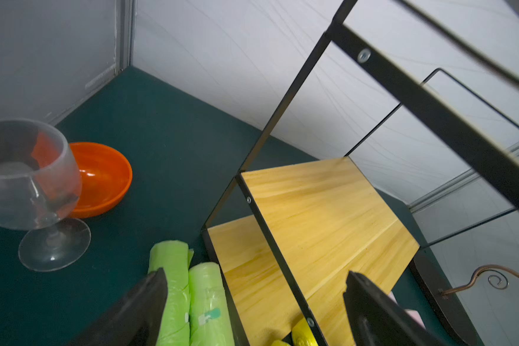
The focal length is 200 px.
Prompt: If the yellow roll at (302, 335) were shoved sideways into the lime green roll at (211, 330), which side of the yellow roll at (302, 335) would take the hit, right or left, as the camera sees it?
Response: left

Prompt: If a scanner swept across the photo starting from its left edge, which would it reach first, the yellow roll at (302, 335) or the lime green roll at (211, 330)?
Response: the lime green roll

